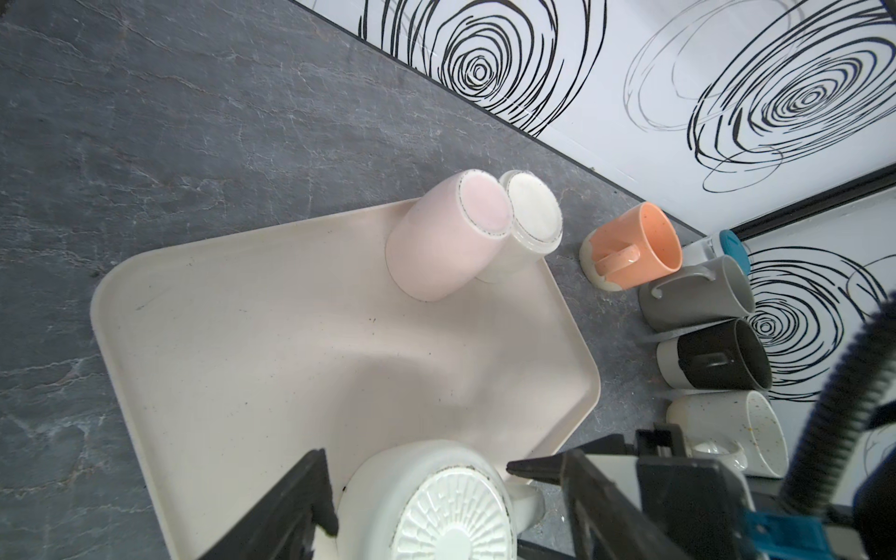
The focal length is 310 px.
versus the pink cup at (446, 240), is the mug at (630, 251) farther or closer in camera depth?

farther

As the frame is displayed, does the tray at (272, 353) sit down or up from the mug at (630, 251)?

down

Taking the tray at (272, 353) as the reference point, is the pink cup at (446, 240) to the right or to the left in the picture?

right

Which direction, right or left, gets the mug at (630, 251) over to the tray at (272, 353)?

left

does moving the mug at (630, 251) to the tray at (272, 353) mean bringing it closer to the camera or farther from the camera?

closer

